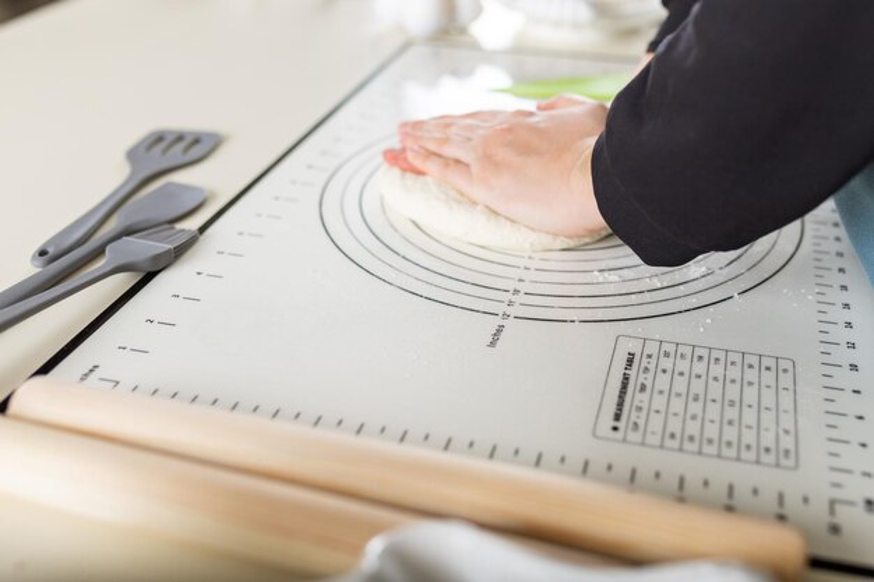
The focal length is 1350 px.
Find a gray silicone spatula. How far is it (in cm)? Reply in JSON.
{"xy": [140, 173], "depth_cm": 84.8}
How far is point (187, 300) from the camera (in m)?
0.728
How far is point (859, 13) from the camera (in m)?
0.625
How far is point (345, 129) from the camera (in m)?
0.920
